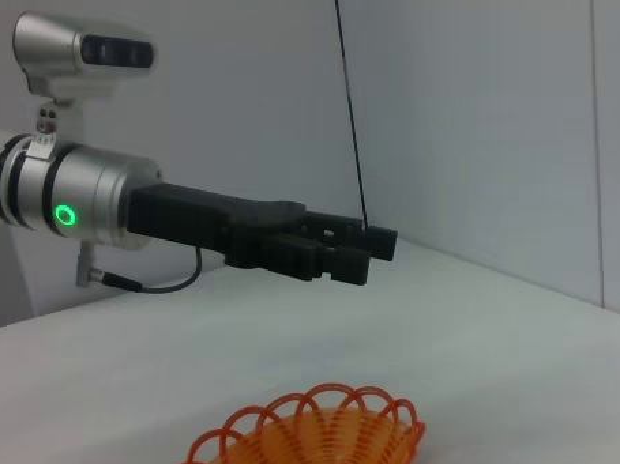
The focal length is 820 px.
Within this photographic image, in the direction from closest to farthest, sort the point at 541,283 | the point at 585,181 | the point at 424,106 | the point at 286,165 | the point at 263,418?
the point at 263,418, the point at 585,181, the point at 541,283, the point at 424,106, the point at 286,165

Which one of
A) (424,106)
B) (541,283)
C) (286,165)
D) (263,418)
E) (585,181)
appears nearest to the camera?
(263,418)

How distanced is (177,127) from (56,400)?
357 mm

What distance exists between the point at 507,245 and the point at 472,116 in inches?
5.07

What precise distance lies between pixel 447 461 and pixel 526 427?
0.062 metres

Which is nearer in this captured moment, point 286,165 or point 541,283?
point 541,283

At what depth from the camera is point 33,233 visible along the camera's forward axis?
0.882 metres

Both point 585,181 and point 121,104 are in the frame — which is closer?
point 585,181

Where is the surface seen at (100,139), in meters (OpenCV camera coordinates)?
(-0.221, -0.098, 0.891)

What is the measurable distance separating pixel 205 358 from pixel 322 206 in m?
0.349

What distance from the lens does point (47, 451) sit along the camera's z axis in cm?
59.1

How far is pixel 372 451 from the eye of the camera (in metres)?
0.481

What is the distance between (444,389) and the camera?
58.8cm

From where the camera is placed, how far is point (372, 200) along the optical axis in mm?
1011

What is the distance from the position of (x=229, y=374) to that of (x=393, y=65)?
40.0cm

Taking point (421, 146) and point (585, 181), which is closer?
point (585, 181)

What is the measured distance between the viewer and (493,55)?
0.731m

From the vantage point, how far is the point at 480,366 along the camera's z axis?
61.6cm

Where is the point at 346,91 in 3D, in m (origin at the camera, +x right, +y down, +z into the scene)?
(0.044, -0.169, 0.994)

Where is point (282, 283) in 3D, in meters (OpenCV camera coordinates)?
(-0.029, 0.055, 0.872)

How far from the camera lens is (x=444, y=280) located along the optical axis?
80.8 cm

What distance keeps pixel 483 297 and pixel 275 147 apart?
13.26 inches

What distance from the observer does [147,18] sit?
0.884 m
